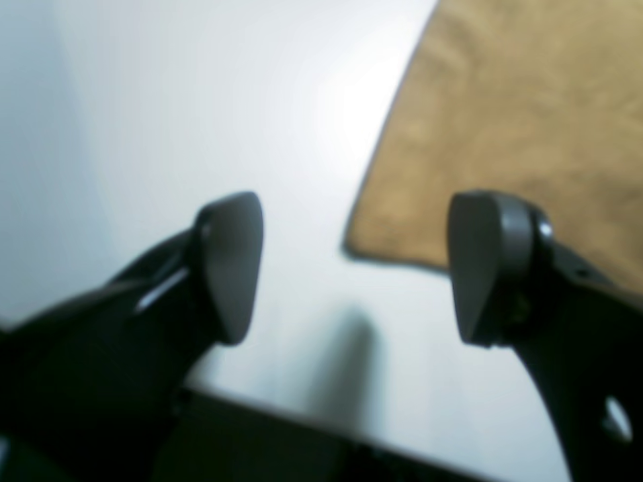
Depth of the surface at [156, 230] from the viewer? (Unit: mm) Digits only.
150
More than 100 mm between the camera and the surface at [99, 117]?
yes
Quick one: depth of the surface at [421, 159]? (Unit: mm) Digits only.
166
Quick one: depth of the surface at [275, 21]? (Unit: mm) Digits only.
170
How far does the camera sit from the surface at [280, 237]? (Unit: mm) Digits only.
154
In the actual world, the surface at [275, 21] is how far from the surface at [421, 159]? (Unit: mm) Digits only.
91
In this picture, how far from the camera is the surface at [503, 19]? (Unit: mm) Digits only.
184
